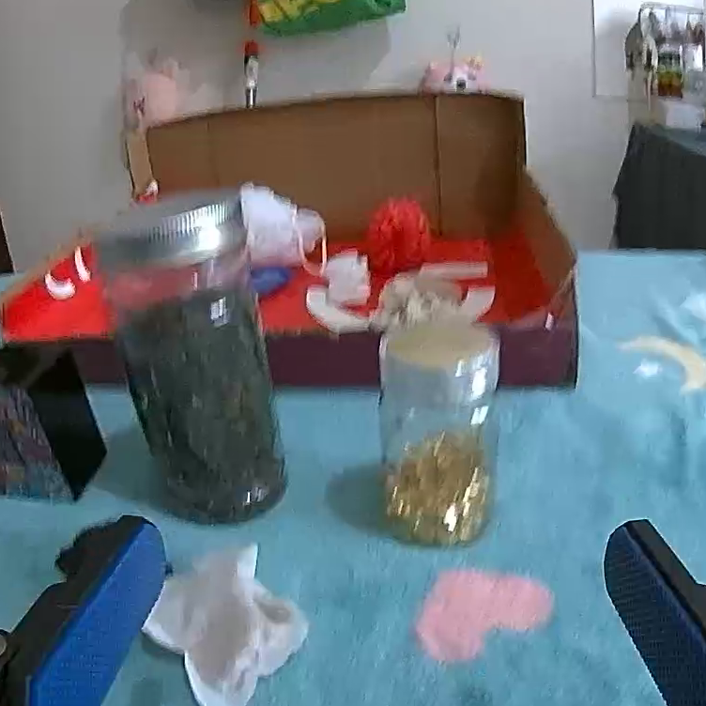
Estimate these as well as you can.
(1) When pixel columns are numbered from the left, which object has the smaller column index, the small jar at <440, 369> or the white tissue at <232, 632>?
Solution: The white tissue.
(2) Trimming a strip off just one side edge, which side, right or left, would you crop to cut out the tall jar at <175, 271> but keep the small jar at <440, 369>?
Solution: Left.
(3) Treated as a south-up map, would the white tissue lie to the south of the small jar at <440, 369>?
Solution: No.
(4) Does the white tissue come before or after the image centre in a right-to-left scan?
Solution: After.
